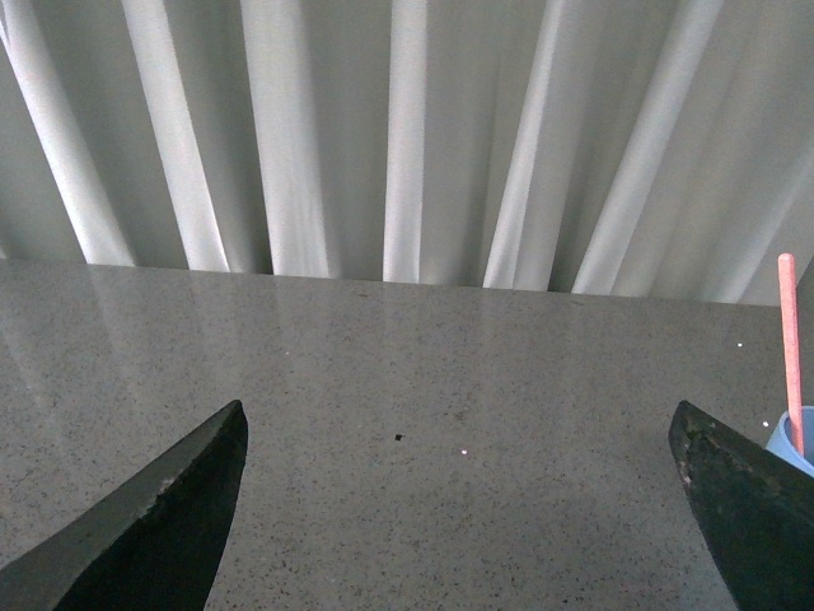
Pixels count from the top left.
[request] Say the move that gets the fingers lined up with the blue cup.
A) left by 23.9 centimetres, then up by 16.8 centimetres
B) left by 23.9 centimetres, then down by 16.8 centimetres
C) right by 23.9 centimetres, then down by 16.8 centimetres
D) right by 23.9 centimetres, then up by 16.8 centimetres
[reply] C)
